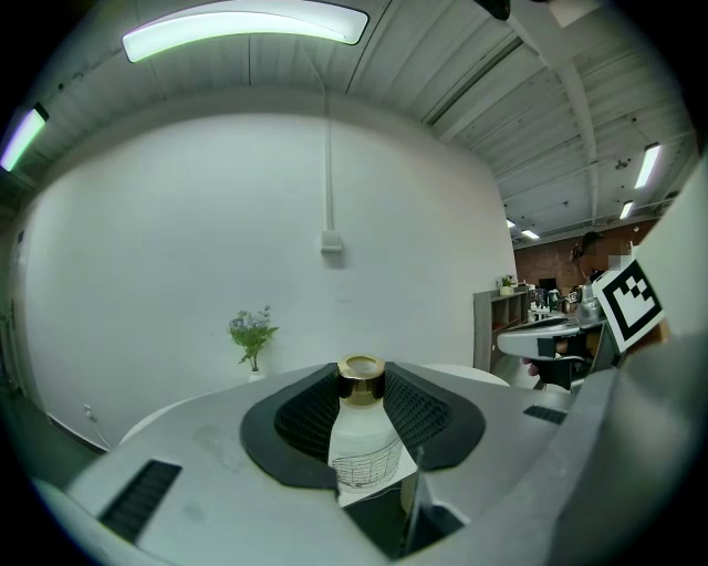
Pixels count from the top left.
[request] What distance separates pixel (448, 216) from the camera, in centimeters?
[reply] Pixel (448, 216) sits about 100.3 cm away.
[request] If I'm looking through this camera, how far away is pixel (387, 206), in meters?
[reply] Its depth is about 0.834 m.
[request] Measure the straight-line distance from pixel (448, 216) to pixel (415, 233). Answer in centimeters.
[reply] roughly 36.3 cm
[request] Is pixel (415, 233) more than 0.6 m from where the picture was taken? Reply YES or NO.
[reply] YES
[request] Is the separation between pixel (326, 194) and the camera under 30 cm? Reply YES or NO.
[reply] NO
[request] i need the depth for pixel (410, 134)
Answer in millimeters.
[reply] Roughly 989 mm.
